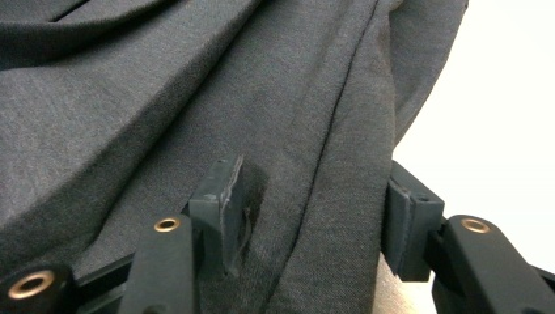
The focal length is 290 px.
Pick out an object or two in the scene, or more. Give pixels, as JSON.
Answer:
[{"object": "pleats", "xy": [308, 131]}]

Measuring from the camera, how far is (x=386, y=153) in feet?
0.291
